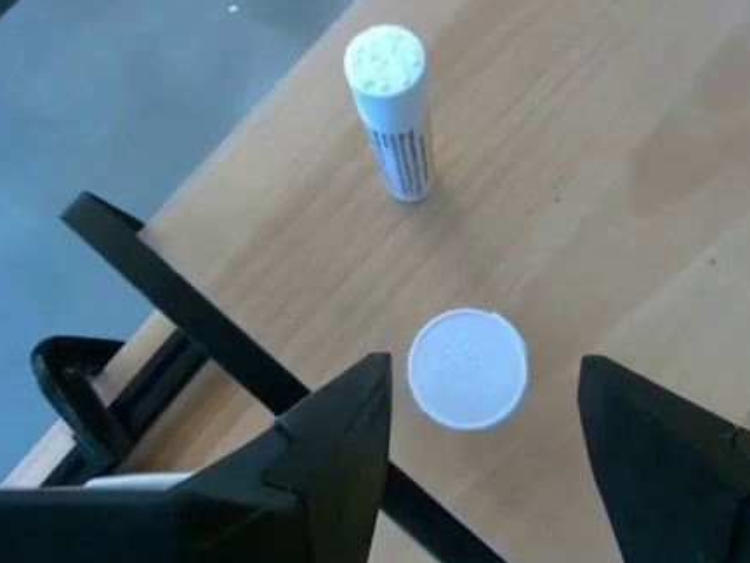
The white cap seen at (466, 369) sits 4.9 inches from the camera.
